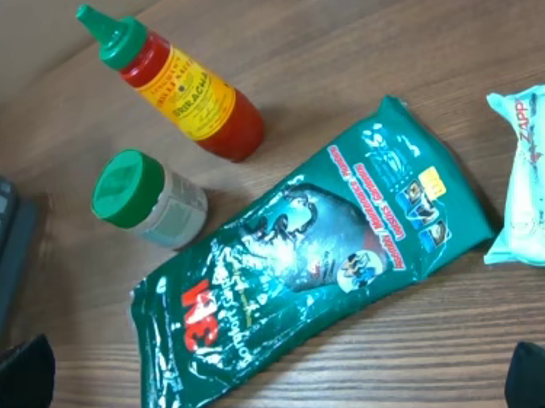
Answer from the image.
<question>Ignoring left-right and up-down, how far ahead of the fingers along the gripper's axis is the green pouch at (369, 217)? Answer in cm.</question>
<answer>~21.3 centimetres</answer>
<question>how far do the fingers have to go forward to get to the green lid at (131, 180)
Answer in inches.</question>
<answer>~11.0 inches</answer>
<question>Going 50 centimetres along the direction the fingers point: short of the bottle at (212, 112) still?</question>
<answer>no</answer>
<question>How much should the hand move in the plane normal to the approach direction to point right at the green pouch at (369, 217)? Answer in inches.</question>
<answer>right by 2.3 inches / down by 3.0 inches</answer>
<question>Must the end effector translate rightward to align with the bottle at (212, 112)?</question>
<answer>no</answer>
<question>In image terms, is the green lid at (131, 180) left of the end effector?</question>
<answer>yes</answer>
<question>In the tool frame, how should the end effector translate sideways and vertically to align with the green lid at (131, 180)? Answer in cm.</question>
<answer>left by 12.2 centimetres / down by 7.9 centimetres</answer>
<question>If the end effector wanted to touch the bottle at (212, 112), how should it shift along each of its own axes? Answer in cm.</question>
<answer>left by 5.8 centimetres / down by 3.1 centimetres / forward by 31.0 centimetres</answer>
